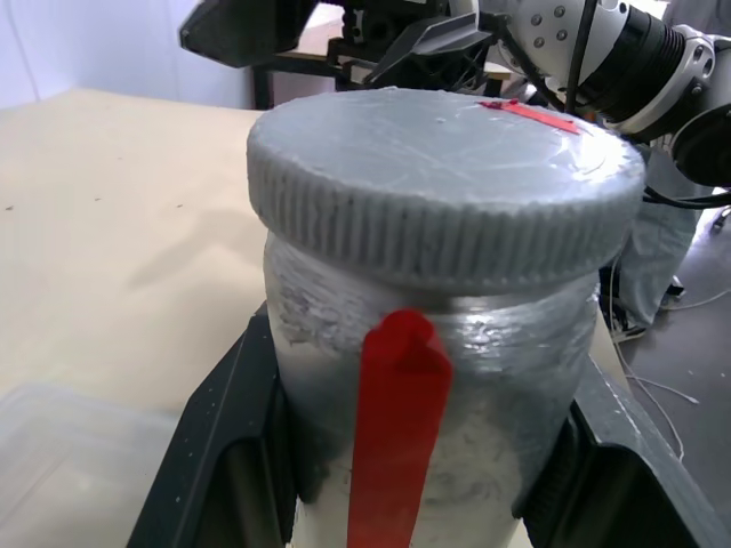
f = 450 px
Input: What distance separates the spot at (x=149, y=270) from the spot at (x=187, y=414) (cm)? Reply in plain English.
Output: The spot at (x=149, y=270) and the spot at (x=187, y=414) are 33.2 centimeters apart.
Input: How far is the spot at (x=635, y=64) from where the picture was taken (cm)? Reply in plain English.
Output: The range from the camera to the spot at (x=635, y=64) is 24.4 centimeters.
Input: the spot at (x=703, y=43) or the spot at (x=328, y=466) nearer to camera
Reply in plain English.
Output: The spot at (x=703, y=43) and the spot at (x=328, y=466) differ in depth, and the closer of them is the spot at (x=328, y=466).
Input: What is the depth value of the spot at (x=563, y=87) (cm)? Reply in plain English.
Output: From the viewpoint of this photo, the spot at (x=563, y=87) is 26.4 centimeters away.
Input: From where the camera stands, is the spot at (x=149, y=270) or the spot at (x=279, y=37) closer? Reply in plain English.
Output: Between the spot at (x=149, y=270) and the spot at (x=279, y=37), the lens is nearest to the spot at (x=279, y=37).
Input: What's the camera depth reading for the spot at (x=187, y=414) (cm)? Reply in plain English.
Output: Along the camera's viewing axis, the spot at (x=187, y=414) is 6.1 centimeters out.
